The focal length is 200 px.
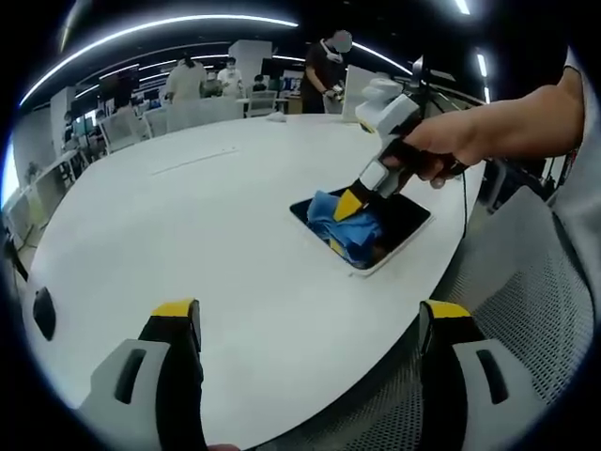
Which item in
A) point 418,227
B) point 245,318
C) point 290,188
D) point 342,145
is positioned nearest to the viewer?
point 245,318

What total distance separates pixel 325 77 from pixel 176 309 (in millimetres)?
1798

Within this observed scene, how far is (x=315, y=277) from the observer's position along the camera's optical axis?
22.7 centimetres

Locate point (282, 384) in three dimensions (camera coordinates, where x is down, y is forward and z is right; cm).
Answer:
(13.6, 13.0, -2.3)

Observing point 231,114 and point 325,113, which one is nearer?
point 231,114

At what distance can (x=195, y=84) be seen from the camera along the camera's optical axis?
157.7cm

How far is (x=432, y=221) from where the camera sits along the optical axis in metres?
0.34

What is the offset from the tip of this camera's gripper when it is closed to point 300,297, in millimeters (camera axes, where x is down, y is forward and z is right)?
(26, 80, -6)

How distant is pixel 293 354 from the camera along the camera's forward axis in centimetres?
15.4

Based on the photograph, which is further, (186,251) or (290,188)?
(290,188)

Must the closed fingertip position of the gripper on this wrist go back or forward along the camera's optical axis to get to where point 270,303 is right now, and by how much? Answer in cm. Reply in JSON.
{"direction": "forward", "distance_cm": 7.1}

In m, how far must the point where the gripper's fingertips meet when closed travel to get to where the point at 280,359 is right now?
0.08

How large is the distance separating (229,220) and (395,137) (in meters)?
0.26

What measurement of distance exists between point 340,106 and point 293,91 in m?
4.30

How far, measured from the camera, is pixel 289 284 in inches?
8.55

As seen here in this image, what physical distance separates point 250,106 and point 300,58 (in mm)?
3423

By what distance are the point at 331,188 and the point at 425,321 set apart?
34.1cm

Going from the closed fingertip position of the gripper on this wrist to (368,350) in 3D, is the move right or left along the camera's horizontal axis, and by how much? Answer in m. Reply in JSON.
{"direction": "right", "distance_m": 0.060}

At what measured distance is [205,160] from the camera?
511mm

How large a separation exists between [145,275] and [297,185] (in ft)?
1.05

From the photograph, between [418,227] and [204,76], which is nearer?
[418,227]

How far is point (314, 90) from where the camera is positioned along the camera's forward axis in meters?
1.41

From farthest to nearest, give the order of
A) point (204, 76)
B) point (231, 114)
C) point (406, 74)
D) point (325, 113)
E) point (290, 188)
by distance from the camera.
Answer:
point (406, 74)
point (204, 76)
point (325, 113)
point (231, 114)
point (290, 188)

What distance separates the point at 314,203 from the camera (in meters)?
0.28

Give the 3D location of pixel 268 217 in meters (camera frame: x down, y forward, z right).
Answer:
(-0.013, 0.310, -0.064)

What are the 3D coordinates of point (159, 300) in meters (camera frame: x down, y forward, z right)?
(0.088, 0.174, -0.177)

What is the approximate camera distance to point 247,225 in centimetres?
29.0
